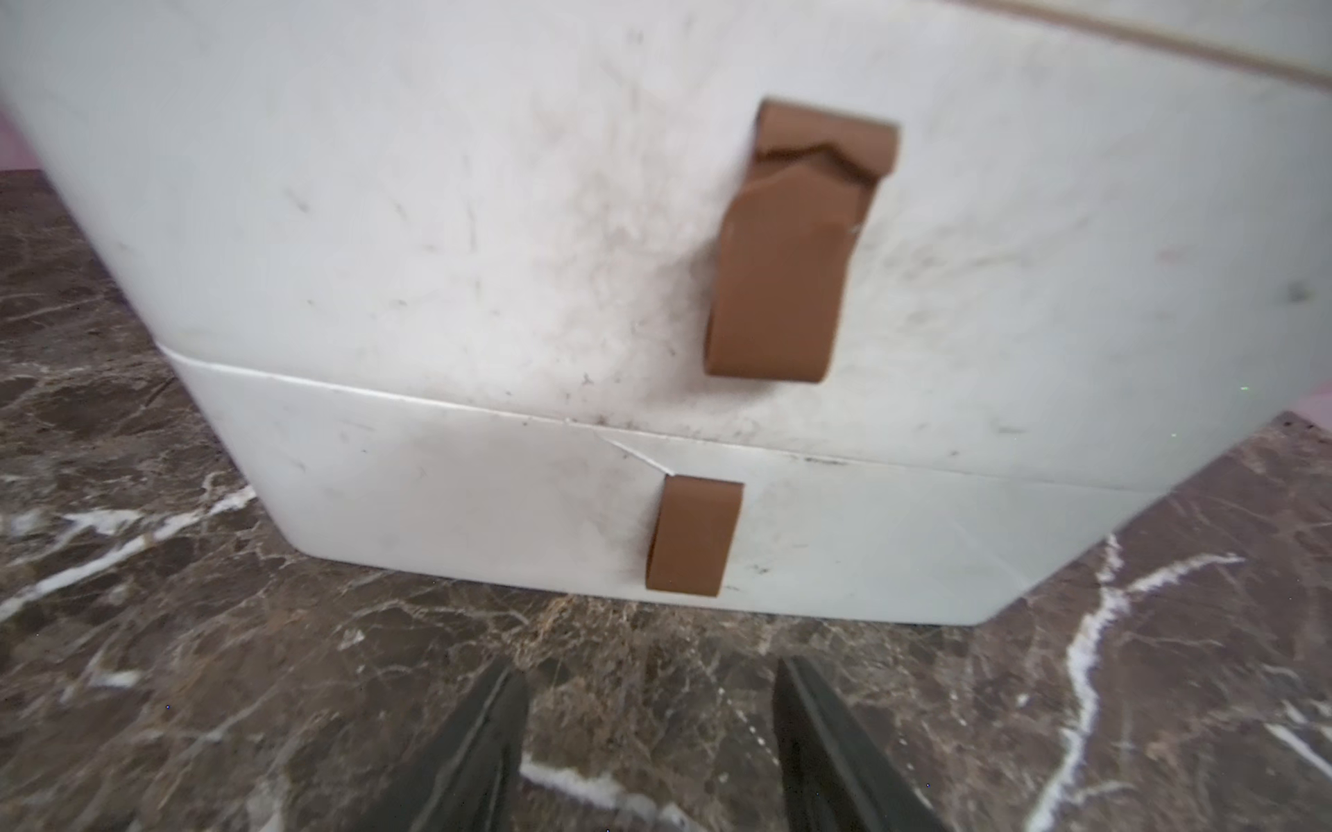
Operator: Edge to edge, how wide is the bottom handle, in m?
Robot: 0.021 m
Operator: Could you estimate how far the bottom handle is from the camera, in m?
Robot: 0.122 m
